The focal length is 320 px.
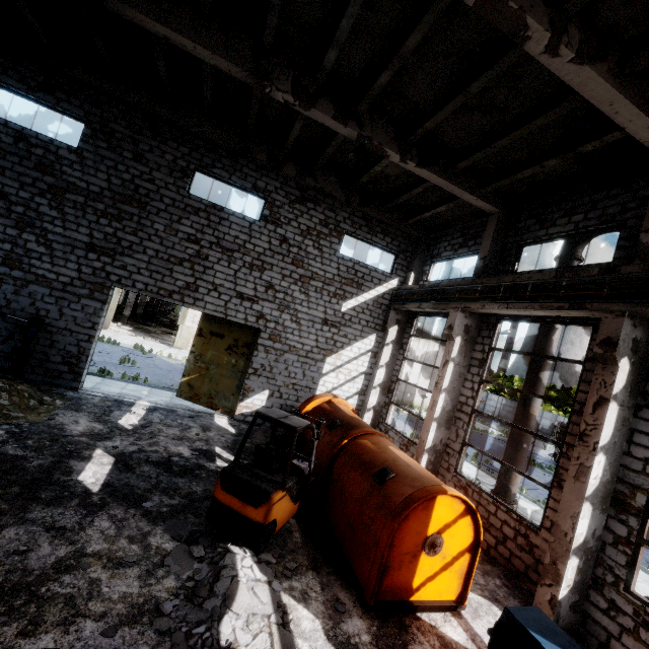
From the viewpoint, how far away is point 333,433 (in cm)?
926

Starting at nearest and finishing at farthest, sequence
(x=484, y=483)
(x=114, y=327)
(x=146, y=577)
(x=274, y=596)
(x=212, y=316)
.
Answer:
(x=146, y=577) < (x=274, y=596) < (x=212, y=316) < (x=484, y=483) < (x=114, y=327)

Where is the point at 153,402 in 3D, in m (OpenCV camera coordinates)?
(-6.75, 3.07, 12.83)

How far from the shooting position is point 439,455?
10820 mm

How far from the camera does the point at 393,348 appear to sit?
1495 cm

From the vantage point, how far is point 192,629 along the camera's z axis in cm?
438

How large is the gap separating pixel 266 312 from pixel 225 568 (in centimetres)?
924

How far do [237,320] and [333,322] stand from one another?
4.08 metres

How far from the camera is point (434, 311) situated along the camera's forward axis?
13.5m

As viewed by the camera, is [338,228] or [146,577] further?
[338,228]

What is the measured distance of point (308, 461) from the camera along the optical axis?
27.5 ft

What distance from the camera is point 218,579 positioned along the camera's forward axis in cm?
511

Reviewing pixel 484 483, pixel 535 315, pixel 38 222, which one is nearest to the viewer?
pixel 535 315

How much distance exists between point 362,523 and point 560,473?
4.86 meters

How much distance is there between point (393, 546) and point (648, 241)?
26.3ft

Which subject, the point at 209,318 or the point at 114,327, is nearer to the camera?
the point at 209,318

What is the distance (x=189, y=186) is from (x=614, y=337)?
13517 mm

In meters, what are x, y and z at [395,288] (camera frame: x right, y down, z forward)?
(3.30, -1.66, 14.98)

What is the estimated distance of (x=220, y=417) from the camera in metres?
13.1

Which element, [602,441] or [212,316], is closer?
[602,441]

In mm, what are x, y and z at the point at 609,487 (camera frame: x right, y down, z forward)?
(5752, 3280, 6539)

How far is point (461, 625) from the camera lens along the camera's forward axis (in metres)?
5.91

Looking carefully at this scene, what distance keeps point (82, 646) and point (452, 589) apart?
6025 millimetres
